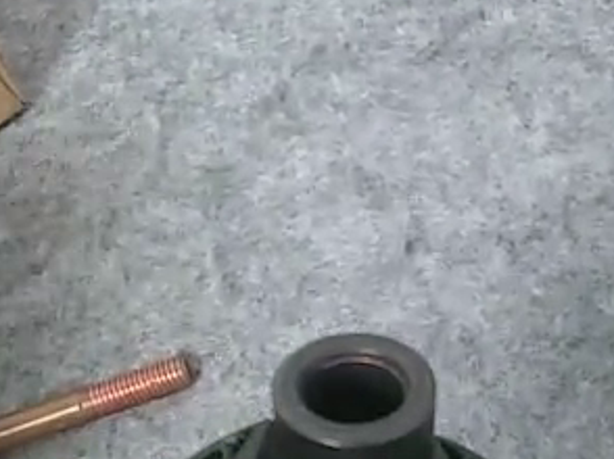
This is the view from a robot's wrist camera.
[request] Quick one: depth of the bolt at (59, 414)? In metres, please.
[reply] It's about 0.262 m away.
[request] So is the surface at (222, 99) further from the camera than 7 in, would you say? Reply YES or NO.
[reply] YES
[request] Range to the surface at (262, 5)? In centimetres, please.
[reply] Roughly 32.5 cm.
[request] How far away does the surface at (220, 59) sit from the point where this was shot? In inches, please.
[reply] Approximately 12.5 in.
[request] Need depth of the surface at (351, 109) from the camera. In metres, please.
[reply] Roughly 0.296 m.
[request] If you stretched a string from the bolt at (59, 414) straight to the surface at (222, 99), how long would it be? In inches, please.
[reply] The distance is about 4.4 in.
